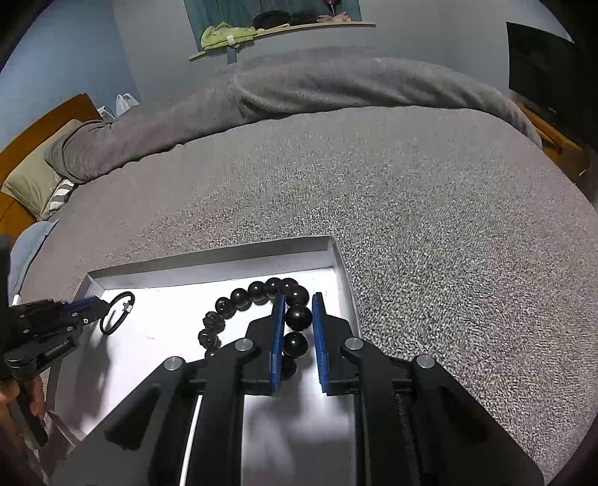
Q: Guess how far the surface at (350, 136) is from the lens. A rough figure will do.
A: Around 32 cm
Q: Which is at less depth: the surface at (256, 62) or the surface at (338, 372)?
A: The surface at (338, 372)
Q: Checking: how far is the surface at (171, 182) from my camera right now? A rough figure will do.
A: Around 37 cm
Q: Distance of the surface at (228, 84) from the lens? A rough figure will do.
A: Around 47 cm
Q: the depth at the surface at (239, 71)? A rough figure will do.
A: Around 74 cm
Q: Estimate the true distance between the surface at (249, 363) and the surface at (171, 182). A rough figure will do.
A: Around 39 cm
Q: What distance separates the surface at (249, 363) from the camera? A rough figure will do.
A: Around 7 cm
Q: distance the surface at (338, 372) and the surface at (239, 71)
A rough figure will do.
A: Around 105 cm
